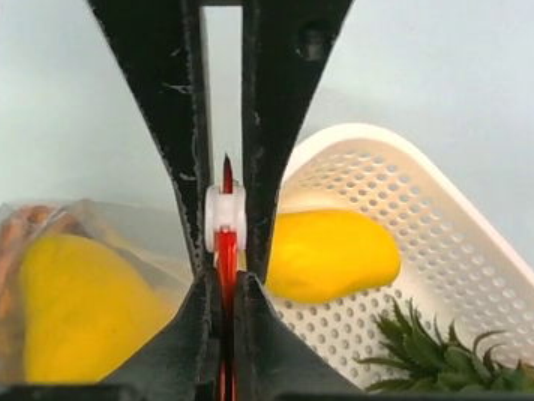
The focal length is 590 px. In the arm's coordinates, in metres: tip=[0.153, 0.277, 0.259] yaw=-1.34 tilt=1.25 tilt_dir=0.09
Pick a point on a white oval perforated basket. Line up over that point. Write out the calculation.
White oval perforated basket: at (461, 272)
Going straight down, the gripper lands at: (74, 362)
Gap right in the image ≈ 0.269 m
Gap up in the image ≈ 0.069 m
Image right, in the arm's axes = (cos(yaw), sin(yaw)) = (cos(-1.34), sin(-1.34)) = (0.229, -0.973)
Image up, in the arm's axes = (-sin(yaw), cos(yaw)) = (0.973, 0.229)
Move = gap right · image right + gap up · image up = 0.269 · (0.229, -0.973) + 0.069 · (0.973, 0.229) = (0.129, -0.246) m
Target = tip + move = (0.153, 0.277) + (0.129, -0.246) = (0.282, 0.031) m
Length of the move = √(0.129² + (-0.246)²) = 0.278 m
Lined up before the move (within 0.02 m)? 0.278 ≥ 0.02, so no
